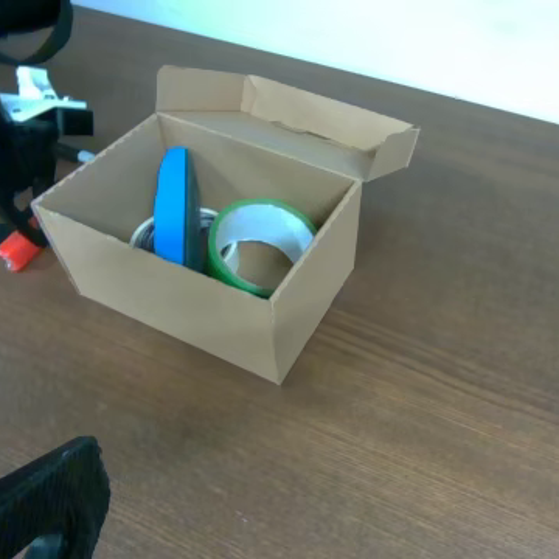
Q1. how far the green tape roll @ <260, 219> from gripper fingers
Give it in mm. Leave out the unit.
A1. 336

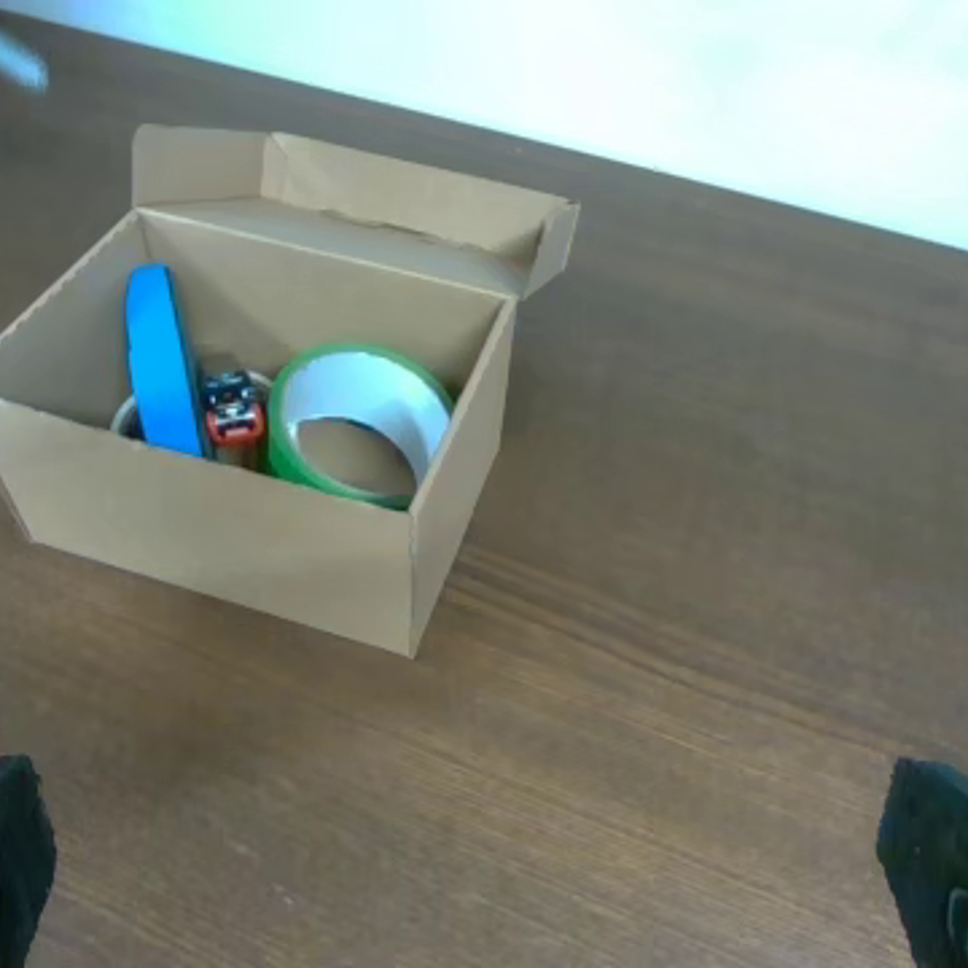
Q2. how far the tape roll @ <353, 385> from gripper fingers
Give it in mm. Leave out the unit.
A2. 340

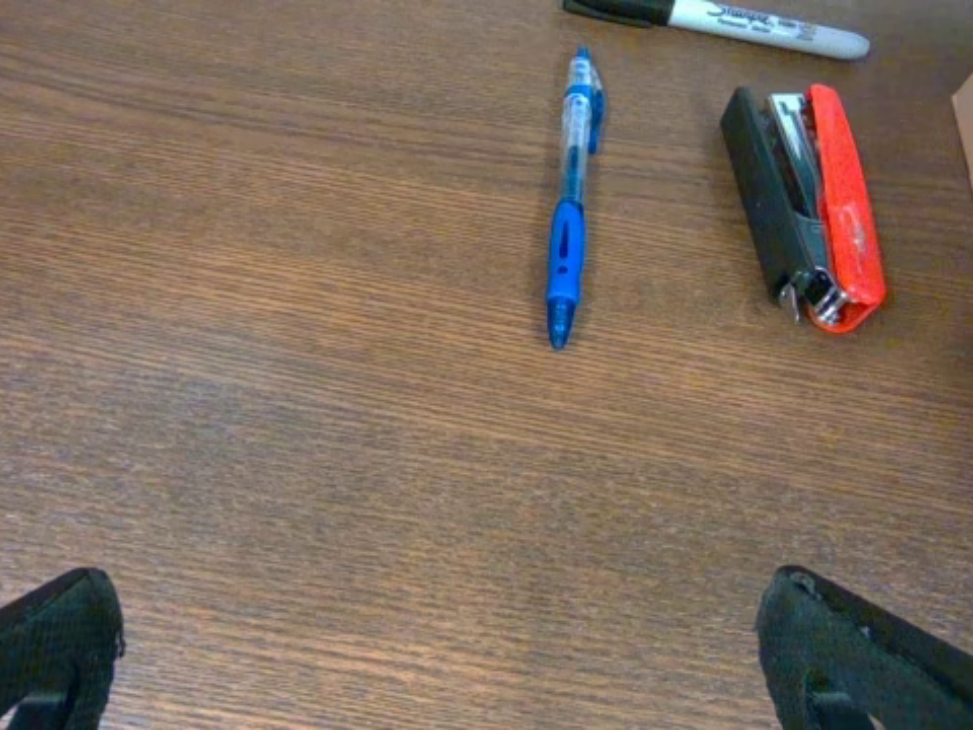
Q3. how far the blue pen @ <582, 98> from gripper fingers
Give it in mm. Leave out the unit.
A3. 219

